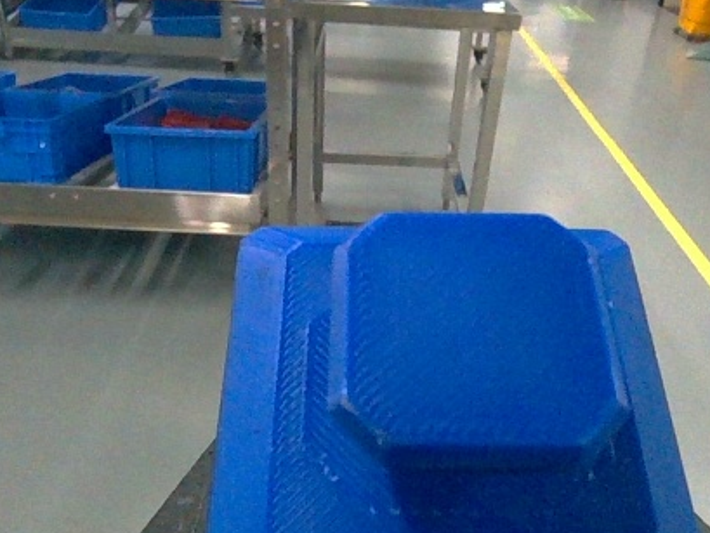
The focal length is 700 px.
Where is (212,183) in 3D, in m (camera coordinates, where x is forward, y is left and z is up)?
(1.725, 0.348, 0.203)

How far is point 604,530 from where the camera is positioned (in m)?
0.062

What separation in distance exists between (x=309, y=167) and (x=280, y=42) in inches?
14.66

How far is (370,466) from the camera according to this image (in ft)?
0.205

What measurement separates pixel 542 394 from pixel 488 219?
2.0 cm

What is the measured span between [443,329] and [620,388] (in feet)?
0.052

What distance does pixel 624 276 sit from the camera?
0.240 feet

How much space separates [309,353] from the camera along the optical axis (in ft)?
0.225

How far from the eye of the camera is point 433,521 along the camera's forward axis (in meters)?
0.062

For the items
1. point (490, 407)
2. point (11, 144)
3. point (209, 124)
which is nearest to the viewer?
point (490, 407)

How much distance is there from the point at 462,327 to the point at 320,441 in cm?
1.7

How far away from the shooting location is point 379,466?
0.201 feet

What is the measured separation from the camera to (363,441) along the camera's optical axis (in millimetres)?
58

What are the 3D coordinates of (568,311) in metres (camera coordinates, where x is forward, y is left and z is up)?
(0.064, -0.020, -0.004)

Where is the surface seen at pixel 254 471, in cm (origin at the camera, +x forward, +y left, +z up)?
(6.3, 0.9, -1.9)

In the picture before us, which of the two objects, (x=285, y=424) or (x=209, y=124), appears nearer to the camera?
(x=285, y=424)

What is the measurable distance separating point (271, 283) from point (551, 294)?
28mm

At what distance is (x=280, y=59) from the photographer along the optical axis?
1.645 metres

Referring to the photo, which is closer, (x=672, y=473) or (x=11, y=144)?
(x=672, y=473)

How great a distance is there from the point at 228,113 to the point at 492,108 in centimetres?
78.8

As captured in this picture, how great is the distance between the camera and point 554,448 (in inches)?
2.26

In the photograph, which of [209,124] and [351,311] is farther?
[209,124]

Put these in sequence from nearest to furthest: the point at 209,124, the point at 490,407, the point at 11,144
the point at 490,407, the point at 11,144, the point at 209,124
